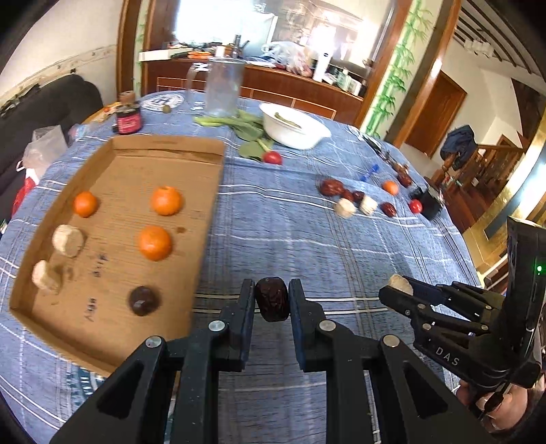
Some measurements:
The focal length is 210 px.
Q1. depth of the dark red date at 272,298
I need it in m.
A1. around 0.109 metres

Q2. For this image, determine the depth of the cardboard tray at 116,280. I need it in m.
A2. around 0.156 metres

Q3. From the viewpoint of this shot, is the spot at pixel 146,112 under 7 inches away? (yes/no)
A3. no

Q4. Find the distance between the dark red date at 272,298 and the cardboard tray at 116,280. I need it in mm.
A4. around 157 millimetres

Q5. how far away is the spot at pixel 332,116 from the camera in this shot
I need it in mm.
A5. around 868 millimetres

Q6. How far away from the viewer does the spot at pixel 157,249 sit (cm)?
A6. around 17.0 centimetres

